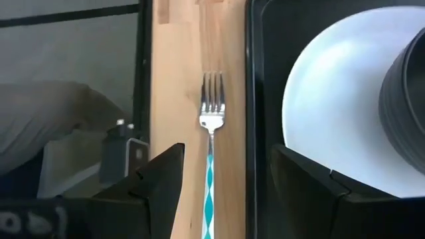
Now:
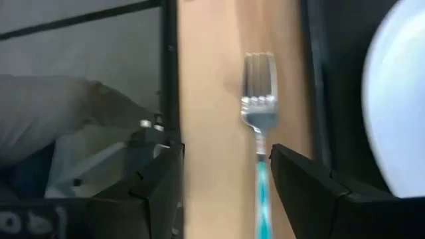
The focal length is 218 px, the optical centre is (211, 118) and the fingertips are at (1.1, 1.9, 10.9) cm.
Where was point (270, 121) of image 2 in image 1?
[219, 123]
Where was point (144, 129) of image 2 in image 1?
[118, 126]
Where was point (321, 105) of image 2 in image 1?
[256, 113]
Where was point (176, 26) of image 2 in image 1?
[150, 43]
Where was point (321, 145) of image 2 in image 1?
[253, 143]
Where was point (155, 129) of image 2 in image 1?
[127, 127]
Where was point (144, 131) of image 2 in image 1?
[118, 128]
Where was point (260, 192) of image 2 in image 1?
[209, 178]
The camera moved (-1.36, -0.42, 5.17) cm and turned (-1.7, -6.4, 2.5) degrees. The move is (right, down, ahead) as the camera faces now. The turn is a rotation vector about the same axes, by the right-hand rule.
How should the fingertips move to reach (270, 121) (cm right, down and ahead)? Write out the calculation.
Same point in image 1: (219, 123)
Lens distortion: small
With the camera's turn undone = (219, 123) rotated by (1.7, 6.4, -2.5) degrees = (244, 116)
Disparity in x = 244 − 270 = -26 px
Pixels from centre = 244 − 211 = 33 px
Depth = (focal length × move right − pixels from centre × move ahead) / disparity = (218 × (-1.36) − 33 × 5.17) / (-26) = (-296.48 − 170.61) / (-26) = -467.09 / (-26) = 18.0 cm
Right of the camera = (x − centre x) × depth / focal length = (270 − 211) × 18.0 / 218 = 4.9 cm
Down from the camera = (y − centre y) × depth / focal length = (121 − 118) × 18.0 / 218 = 0.2 cm
Offset = (right, down, depth) − fingertips = (4.9, 0.2, 18.0) − (1.1, 1.9, 10.9) = (3.8, -1.7, 7.1) cm
Between the fingers? no
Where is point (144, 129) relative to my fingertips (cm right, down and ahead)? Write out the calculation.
Same point in image 1: (118, 126)
Lens distortion: small
With the camera's turn undone = (118, 126) rotated by (1.7, 6.4, -2.5) degrees = (146, 123)
Disparity in y = 123 − 129 = -6 px, too small to triangulate
Depth ≈ 15.7 cm
Right of the camera = (x − centre x) × depth / focal length = (144 − 211) × 15.7 / 218 = -4.8 cm
Down from the camera = (y − centre y) × depth / focal length = (129 − 118) × 15.7 / 218 = 0.8 cm
Offset = (right, down, depth) − fingertips = (-4.8, 0.8, 15.7) − (1.1, 1.9, 10.9) = (-5.9, -1.1, 4.8) cm
Between the fingers? no
